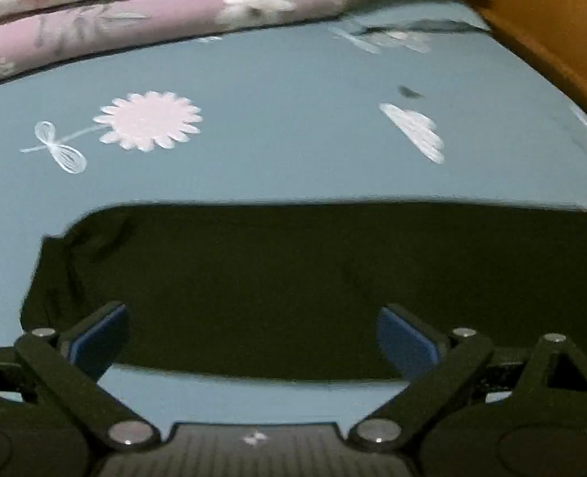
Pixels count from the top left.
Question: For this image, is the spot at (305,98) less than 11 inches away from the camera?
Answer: No.

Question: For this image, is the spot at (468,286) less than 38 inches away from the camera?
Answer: Yes.

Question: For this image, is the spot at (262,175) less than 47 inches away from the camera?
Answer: Yes.

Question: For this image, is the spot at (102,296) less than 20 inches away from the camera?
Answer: Yes.

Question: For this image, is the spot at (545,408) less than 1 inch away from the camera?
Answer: No.

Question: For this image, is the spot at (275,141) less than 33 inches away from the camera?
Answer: Yes.

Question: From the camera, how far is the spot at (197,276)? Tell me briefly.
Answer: It's about 16.1 inches away.

